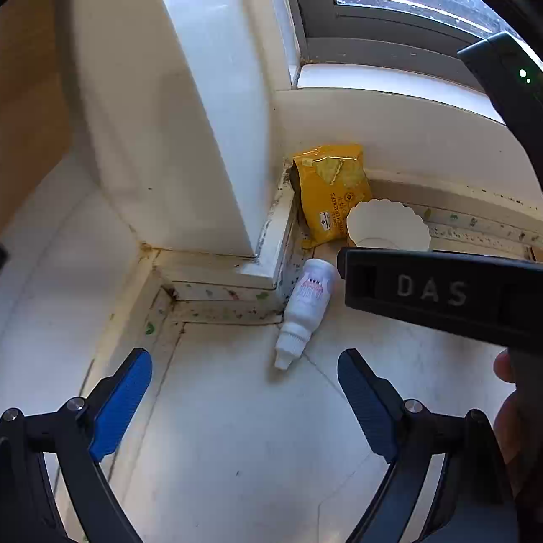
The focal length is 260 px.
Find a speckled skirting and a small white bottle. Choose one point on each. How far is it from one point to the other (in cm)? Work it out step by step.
Speckled skirting: at (225, 292), depth ≈ 14.1 cm
Small white bottle: at (306, 306), depth ≈ 12.5 cm
Offset in the image plane ≈ 4.1 cm
Depth offset = 14.1 - 12.5 = 1.6 cm
Distance = √(offset in the image plane² + depth offset²) = √(4.1² + 1.6²) = 4.4 cm
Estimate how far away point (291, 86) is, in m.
0.124
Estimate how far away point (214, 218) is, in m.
0.117
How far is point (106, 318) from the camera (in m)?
0.147
